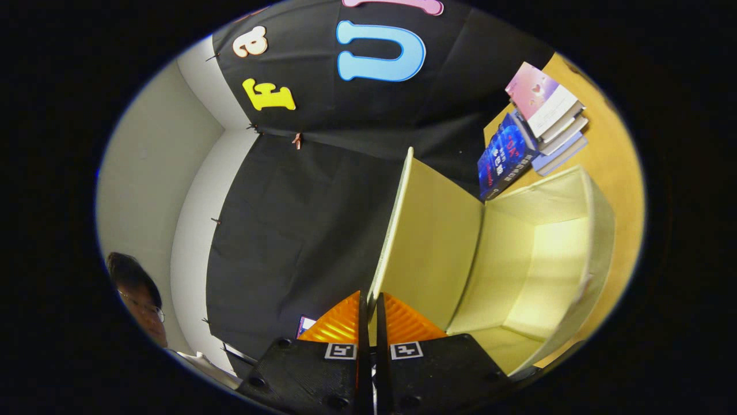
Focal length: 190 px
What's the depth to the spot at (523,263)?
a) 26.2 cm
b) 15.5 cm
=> a) 26.2 cm
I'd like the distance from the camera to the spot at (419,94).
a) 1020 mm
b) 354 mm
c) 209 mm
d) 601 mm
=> d) 601 mm
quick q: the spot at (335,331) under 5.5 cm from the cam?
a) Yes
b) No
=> b) No
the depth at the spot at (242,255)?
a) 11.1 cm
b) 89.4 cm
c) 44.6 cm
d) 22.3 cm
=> b) 89.4 cm
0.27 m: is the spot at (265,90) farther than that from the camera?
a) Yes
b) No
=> a) Yes
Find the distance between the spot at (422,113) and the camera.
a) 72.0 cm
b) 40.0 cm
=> a) 72.0 cm
